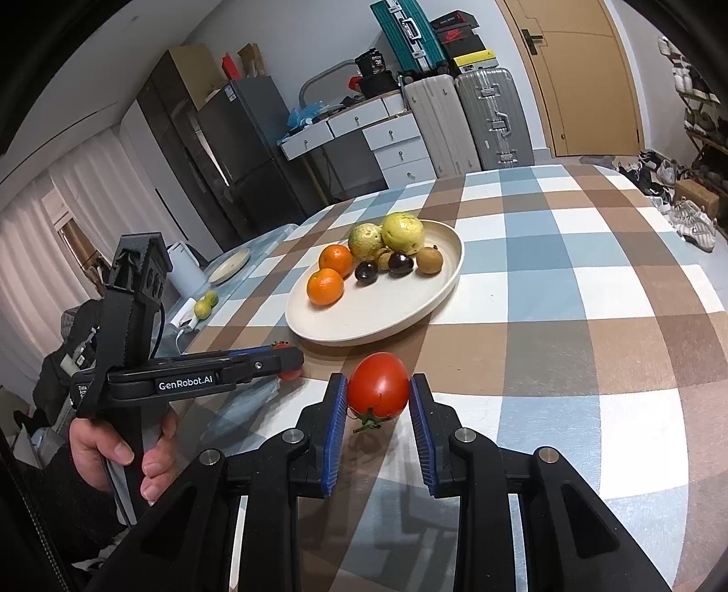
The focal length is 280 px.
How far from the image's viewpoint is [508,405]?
15.3 centimetres

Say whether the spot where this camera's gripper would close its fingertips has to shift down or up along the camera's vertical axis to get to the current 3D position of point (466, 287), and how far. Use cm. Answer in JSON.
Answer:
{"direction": "up", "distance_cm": 6.2}

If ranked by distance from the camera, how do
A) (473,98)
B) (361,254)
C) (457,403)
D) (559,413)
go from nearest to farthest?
(559,413), (457,403), (361,254), (473,98)

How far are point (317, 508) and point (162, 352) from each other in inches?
44.50

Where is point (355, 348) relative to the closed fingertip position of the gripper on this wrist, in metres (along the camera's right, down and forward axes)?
(-0.020, -0.007, 0.119)

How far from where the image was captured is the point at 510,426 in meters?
0.14

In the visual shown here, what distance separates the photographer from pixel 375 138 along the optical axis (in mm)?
1591

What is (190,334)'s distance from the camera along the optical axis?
0.71m

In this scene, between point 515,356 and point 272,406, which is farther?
point 272,406

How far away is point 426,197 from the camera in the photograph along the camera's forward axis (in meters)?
0.46

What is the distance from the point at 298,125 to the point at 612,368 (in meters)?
2.29

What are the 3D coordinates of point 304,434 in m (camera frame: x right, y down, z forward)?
(-0.022, 0.036, 0.077)

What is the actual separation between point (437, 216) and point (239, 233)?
2782mm

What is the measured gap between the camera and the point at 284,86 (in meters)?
1.73

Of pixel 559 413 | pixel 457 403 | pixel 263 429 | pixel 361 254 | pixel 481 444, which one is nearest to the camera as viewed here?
pixel 481 444

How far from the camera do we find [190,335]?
71.4cm

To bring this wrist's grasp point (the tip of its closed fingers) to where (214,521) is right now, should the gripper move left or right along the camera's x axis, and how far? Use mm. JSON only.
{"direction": "left", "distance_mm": 40}

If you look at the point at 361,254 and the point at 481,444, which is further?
the point at 361,254

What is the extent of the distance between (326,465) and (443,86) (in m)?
1.83

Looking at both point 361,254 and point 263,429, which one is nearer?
point 263,429

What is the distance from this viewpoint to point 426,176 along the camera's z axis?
5.578 feet

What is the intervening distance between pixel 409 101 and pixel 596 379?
5.920 ft

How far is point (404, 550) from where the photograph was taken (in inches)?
4.36

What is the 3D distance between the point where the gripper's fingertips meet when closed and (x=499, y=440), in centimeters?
7.9

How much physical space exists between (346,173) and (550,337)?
2317mm

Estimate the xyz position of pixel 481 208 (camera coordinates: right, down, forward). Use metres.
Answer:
(0.147, -0.150, 0.354)

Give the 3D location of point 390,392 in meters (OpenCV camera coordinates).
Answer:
(0.006, 0.034, 0.119)
